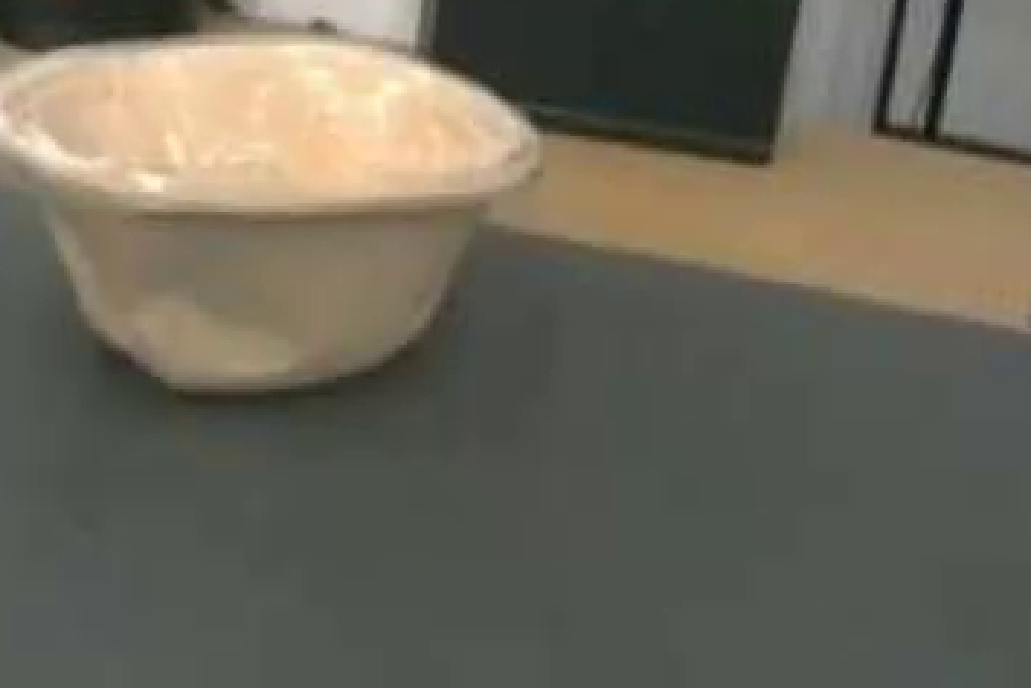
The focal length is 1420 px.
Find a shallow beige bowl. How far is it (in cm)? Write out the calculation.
Position in the image: (257, 207)
Endpoints: (44, 225), (502, 199)
Apparent size = √((502 − 44)² + (225 − 199)²) = 459 px
Physical size ≈ 14.5 cm
Depth = focal length × physical size / apparent size = 1420 × 14.5 / 459 = 44.9 cm
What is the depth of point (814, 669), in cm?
39.2
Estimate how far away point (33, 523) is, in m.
0.385
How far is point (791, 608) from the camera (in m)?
0.417
